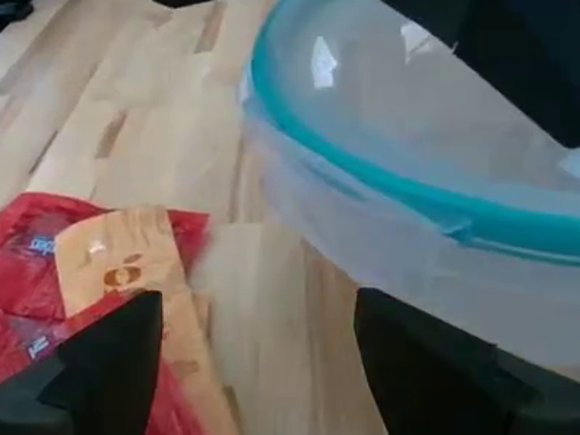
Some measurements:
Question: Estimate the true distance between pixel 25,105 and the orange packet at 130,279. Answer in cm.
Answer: approximately 21.6 cm

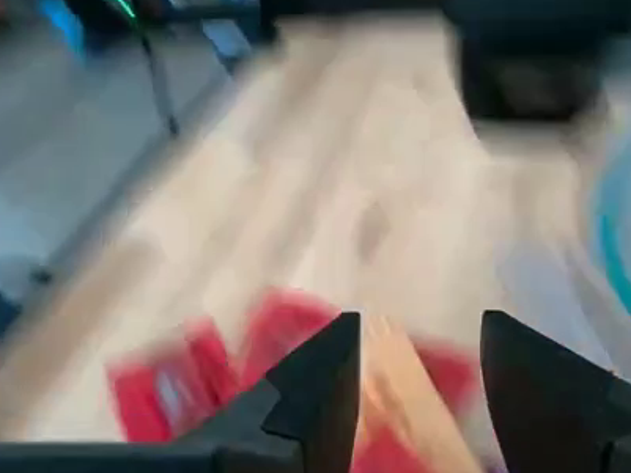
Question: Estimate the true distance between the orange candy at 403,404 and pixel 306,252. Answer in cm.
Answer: approximately 11.8 cm

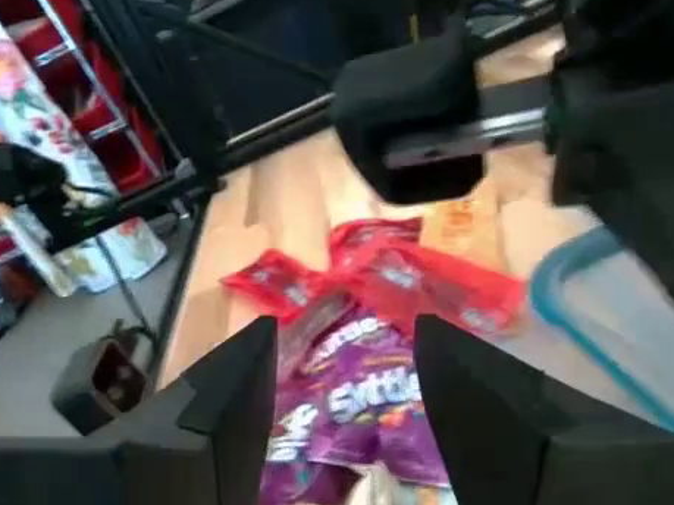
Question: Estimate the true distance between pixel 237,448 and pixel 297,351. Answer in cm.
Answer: approximately 19.7 cm

